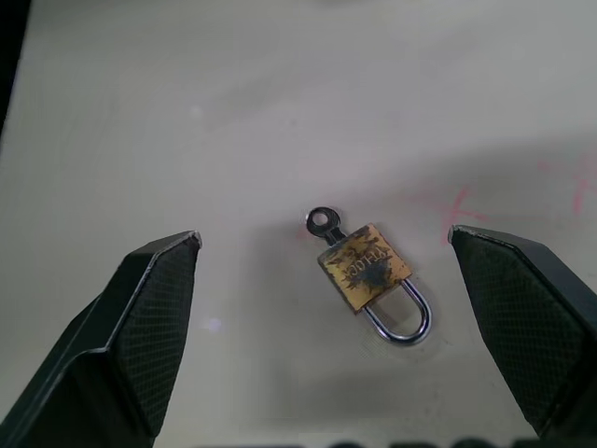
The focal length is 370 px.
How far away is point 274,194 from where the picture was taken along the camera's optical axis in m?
0.15

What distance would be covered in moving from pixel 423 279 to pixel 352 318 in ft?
0.09

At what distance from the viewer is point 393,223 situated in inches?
5.34

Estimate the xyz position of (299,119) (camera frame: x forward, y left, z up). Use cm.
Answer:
(16.0, -0.3, 4.5)

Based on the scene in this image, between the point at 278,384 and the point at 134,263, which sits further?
the point at 278,384

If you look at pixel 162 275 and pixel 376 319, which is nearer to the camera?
pixel 162 275

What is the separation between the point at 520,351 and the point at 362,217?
7.5 centimetres

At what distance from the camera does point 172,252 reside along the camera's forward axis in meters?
0.08

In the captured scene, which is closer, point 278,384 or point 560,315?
point 560,315

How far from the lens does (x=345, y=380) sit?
115mm

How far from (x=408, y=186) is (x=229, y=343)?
0.09m

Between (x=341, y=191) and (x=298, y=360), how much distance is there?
64 mm

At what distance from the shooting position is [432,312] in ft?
0.40

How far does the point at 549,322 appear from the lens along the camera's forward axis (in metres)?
0.06

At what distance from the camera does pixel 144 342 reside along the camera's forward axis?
0.07 metres

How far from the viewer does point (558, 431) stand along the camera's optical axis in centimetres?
6.2

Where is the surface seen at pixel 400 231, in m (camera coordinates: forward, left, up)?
(0.134, -0.039, -0.003)

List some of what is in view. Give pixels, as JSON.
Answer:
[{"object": "pale cream table", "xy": [187, 112]}]
